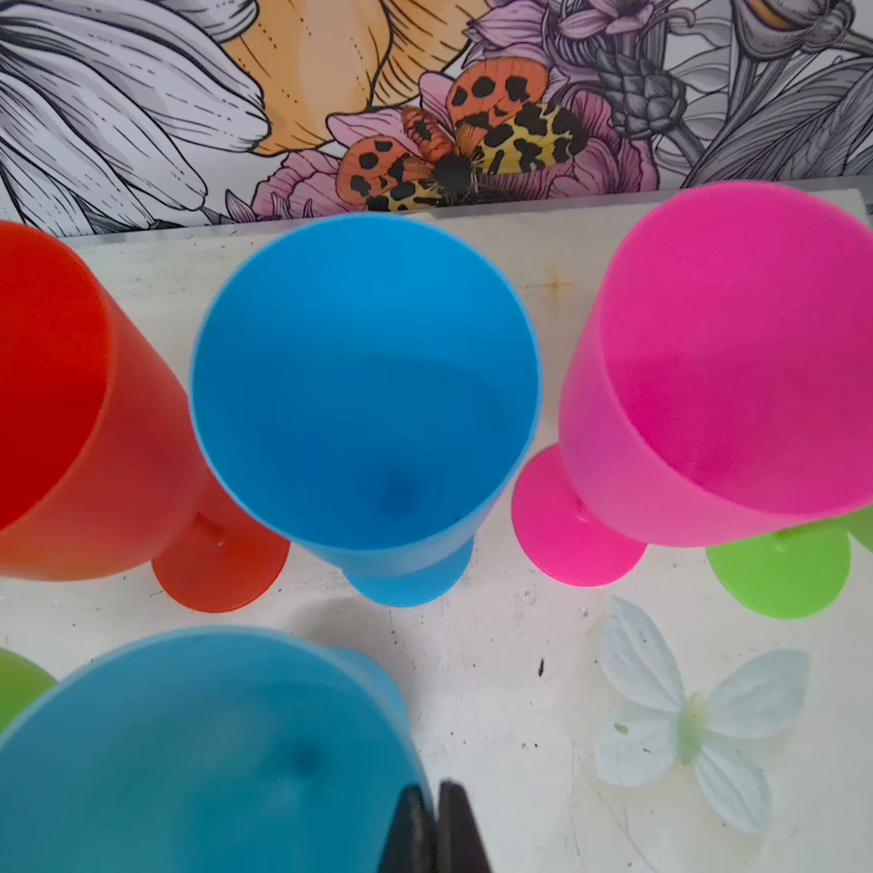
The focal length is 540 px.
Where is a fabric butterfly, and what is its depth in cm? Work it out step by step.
Position in the image: (514, 134)
Endpoints: (336, 186), (543, 103)
Size in the image = sqrt((543 - 336)^2 + (186 - 103)^2) = 223 px
Physical size: about 12.9 cm
Distance from the camera = focal length * physical size / size in the image = 540 * 12.9 / 223 = 31.2 cm
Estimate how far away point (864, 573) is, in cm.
27.7
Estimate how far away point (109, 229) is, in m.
0.345
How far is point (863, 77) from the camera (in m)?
0.306
